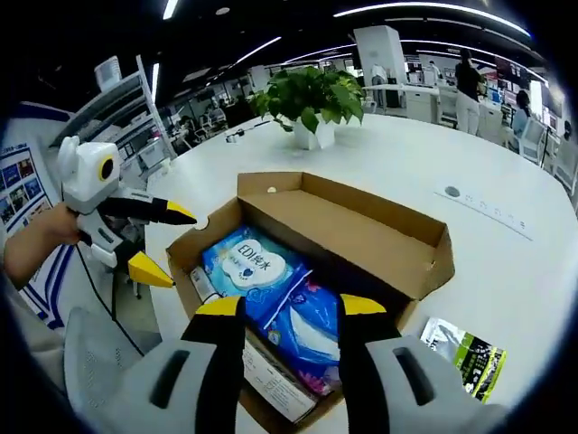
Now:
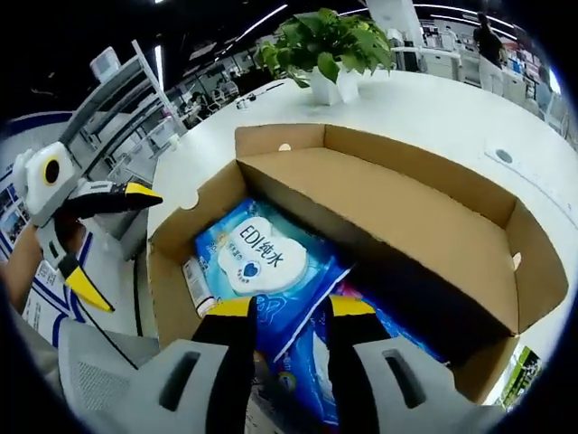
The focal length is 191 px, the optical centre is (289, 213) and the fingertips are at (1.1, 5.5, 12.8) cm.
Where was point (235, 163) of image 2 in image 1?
[236, 199]
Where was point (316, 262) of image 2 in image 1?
[292, 268]
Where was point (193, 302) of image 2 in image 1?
[200, 297]
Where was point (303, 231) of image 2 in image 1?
[283, 248]
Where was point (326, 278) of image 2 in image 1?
[297, 275]
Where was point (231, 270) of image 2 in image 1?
[233, 273]
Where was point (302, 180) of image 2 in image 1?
[284, 215]
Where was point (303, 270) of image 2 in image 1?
[283, 272]
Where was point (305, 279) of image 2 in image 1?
[284, 277]
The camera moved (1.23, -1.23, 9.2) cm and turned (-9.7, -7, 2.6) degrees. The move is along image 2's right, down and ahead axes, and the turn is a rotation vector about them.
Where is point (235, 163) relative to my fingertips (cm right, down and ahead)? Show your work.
In image 1: (236, 199)
Lens distortion: small
Corrected for the turn = (236, 199) rotated by (9.7, 7, -2.6) degrees = (258, 168)
Parallax in x = 258 - 235 = 23 px
Pixels from centre = 258 - 289 = -31 px
Depth = (focal length × move right - pixels from centre × move ahead) / parallax = (191 × 1.23 - (-31) × 9.2) / 23 = (234.93 - (-285.2)) / 23 = 520.13 / 23 = 22.6 cm
Right of the camera ≈ -6.8 cm
Down from the camera ≈ -6.4 cm
From the fingertips = (right, down, depth) - fingertips = (-6.8, -6.4, 22.6) - (1.1, 5.5, 12.8) = (-7.9, -11.9, 9.8) cm
Would the fingertips close on that exact spot? no
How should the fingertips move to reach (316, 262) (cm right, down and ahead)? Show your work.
In image 1: (292, 268)
Lens distortion: small
Corrected for the turn = (292, 268) rotated by (9.7, 7, -2.6) degrees = (317, 234)
Parallax in y = 234 - 262 = -28 px
Pixels from centre = 234 - 213 = 21 px
Depth = (focal length × move down - pixels from centre × move ahead) / parallax = (191 × (-1.23) - 21 × 9.2) / (-28) = (-234.93 - 193.2) / (-28) = -428.13 / (-28) = 15.3 cm
Right of the camera = (x - centre x) × depth / focal length = (316 - 289) × 15.3 / 191 = 2.2 cm
Down from the camera = (y - centre y) × depth / focal length = (262 - 213) × 15.3 / 191 = 3.9 cm
From the fingertips = (right, down, depth) - fingertips = (2.2, 3.9, 15.3) - (1.1, 5.5, 12.8) = (1.1, -1.6, 2.5) cm
Would the fingertips close on that exact spot? no
